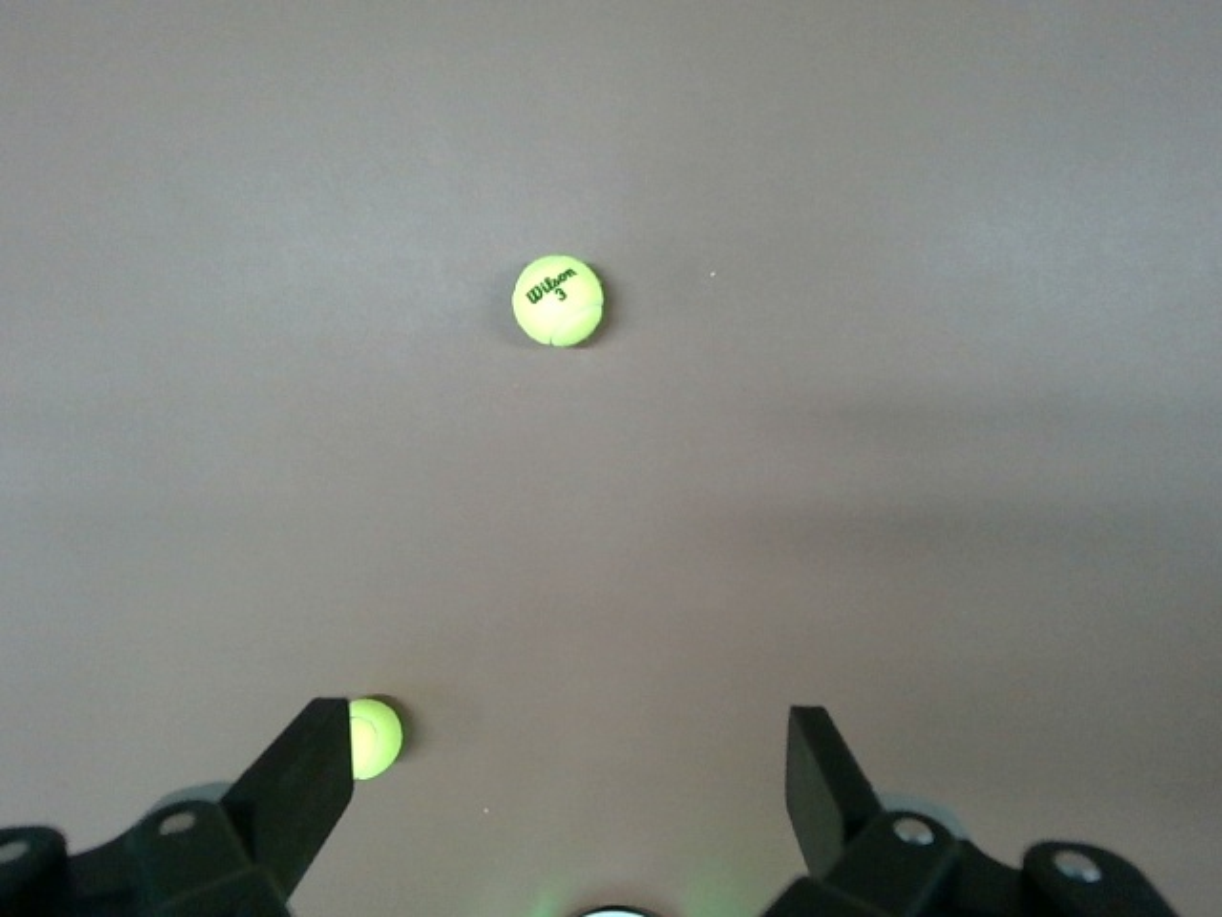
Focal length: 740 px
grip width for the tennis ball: 7.0 cm
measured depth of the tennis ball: 54.4 cm
